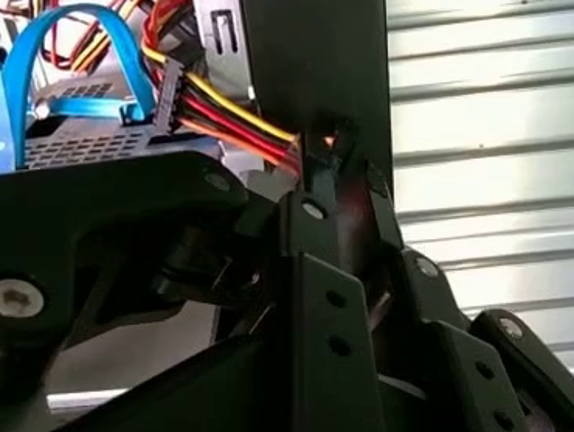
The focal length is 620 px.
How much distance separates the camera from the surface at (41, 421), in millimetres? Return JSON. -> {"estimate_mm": 74}
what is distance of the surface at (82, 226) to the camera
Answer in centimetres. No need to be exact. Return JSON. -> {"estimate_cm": 9}
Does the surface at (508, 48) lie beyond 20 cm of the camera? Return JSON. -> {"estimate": true}
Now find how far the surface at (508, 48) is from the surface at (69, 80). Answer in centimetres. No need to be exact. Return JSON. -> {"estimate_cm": 23}
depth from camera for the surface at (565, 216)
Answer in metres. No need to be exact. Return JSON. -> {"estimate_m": 0.38}
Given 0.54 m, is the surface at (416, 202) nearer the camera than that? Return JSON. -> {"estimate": true}
